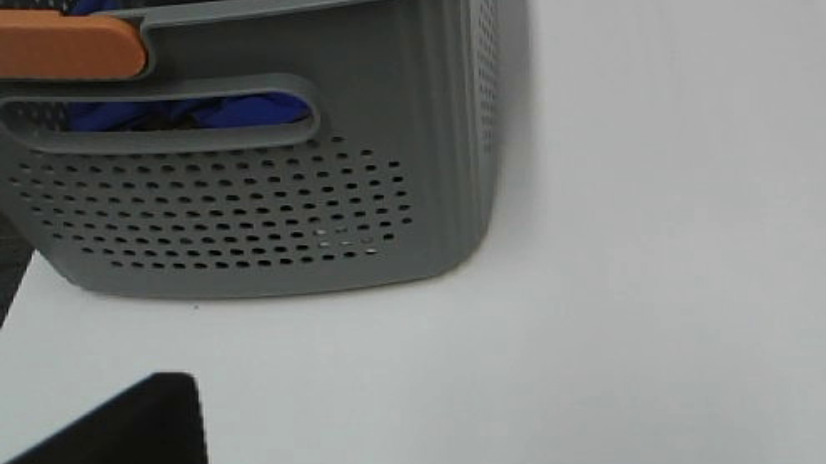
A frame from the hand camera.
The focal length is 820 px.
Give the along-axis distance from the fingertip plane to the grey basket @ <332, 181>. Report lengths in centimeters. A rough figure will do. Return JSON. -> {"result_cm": 24}
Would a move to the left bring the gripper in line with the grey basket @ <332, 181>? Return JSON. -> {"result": true}
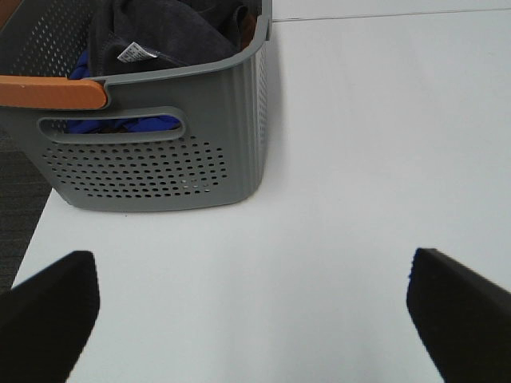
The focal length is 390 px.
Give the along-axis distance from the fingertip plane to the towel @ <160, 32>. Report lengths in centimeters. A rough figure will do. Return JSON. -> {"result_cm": 41}
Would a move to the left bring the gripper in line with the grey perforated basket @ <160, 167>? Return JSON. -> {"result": true}
